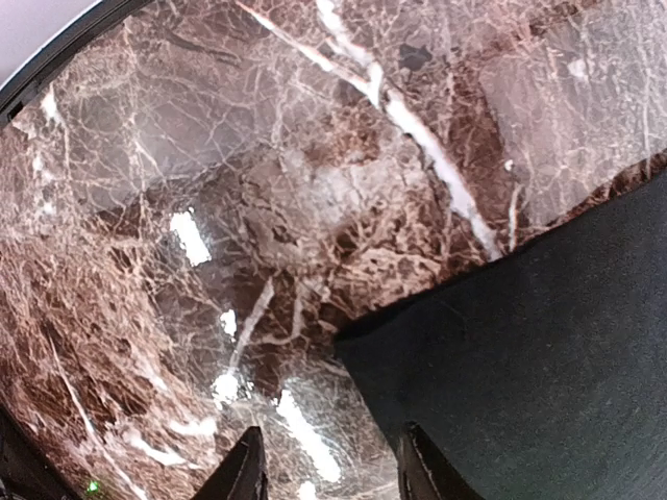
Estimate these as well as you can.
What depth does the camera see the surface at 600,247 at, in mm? 94
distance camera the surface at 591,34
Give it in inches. 3.1
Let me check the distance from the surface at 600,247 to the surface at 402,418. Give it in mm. 87
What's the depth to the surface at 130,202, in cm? 9.0
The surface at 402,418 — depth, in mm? 107
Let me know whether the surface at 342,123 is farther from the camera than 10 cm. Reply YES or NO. NO.
